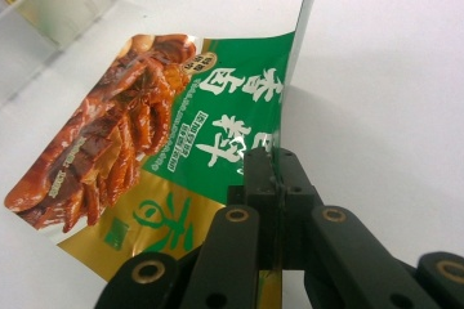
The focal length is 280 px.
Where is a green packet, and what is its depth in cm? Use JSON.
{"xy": [119, 191], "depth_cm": 16.7}
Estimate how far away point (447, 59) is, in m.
0.179
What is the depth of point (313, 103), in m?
0.182
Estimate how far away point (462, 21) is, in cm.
19.1
